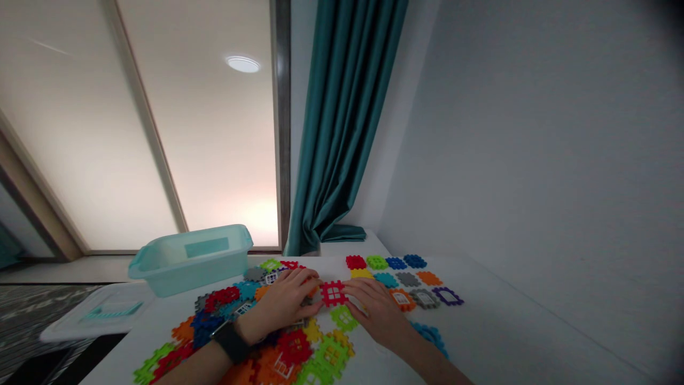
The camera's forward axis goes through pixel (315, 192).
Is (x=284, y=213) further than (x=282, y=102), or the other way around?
(x=284, y=213)

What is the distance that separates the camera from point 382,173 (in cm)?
110.7

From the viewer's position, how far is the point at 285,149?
97.4cm

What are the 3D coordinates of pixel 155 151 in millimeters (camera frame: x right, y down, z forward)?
(-969, -328, 1009)

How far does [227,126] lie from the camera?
131.4cm

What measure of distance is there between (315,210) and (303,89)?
2.886ft

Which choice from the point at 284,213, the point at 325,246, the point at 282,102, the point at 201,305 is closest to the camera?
the point at 201,305

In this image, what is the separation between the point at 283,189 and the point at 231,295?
797mm

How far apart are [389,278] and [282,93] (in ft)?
3.708

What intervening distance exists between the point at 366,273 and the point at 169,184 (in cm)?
137.2

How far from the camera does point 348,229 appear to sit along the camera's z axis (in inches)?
48.24

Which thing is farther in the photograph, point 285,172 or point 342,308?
point 285,172

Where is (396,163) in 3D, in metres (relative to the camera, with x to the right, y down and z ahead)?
(0.512, -0.244, 1.068)

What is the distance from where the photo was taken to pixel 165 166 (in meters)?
1.066

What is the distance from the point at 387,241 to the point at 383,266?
2.752 feet

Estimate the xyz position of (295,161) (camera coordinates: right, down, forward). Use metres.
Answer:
(-0.124, -0.250, 1.024)

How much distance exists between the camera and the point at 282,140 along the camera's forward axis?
0.956m

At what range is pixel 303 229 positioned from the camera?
112.2 centimetres

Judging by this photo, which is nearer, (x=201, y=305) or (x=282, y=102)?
(x=201, y=305)

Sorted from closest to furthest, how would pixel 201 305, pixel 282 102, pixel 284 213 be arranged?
1. pixel 201 305
2. pixel 282 102
3. pixel 284 213

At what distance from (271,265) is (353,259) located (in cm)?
26.1

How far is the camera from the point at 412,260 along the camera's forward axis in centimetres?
54.3

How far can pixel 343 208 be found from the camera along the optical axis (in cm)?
100.6
